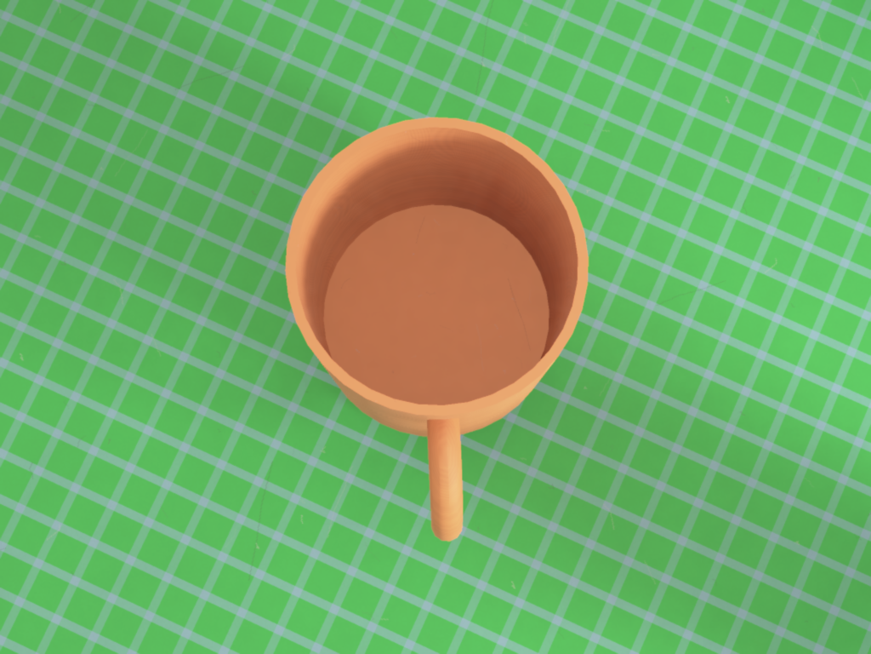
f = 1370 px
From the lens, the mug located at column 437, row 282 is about 19.9 inches away.
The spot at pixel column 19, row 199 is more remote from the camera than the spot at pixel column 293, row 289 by 4.4 inches.
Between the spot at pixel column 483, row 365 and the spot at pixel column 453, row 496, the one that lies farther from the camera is the spot at pixel column 483, row 365.
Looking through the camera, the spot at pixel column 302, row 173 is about 20.3 inches away.
